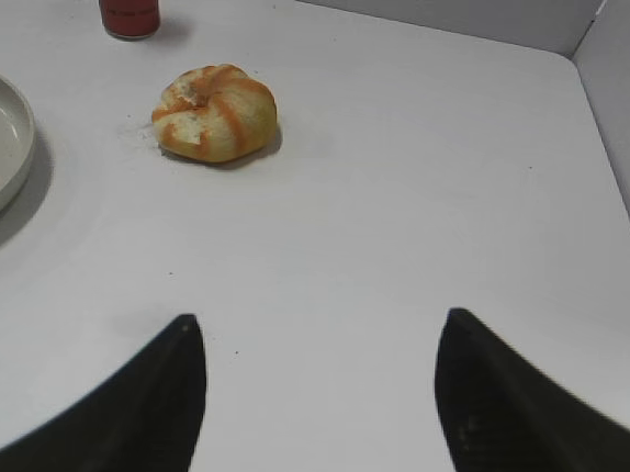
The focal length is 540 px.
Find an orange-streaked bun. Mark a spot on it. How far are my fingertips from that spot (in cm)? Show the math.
Where the fingertips would meet: at (325, 356), depth: about 12.1 cm
Orange-streaked bun: at (214, 113), depth: about 42.2 cm
Ahead = object depth - fingertip depth = 42.2 - 12.1 = 30.1 cm
Right of the fingertips: about -8.9 cm
Down from the fingertips: about -12.7 cm
Distance = sqrt(ahead^2 + right^2 + down^2) = sqrt(30.1^2 + (-8.9)^2 + (-12.7)^2) = 33.9 cm
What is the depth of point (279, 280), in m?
0.378
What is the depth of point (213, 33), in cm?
57.8
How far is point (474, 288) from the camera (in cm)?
38.7
